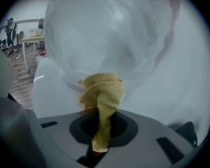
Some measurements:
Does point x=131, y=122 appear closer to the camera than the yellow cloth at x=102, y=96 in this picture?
Yes
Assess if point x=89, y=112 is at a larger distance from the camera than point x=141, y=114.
No
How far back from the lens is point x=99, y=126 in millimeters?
Around 89 mm
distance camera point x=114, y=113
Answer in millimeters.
Around 82 mm
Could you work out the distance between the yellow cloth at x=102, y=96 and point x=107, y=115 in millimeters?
Around 35 mm
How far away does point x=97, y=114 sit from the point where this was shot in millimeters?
Around 83 mm
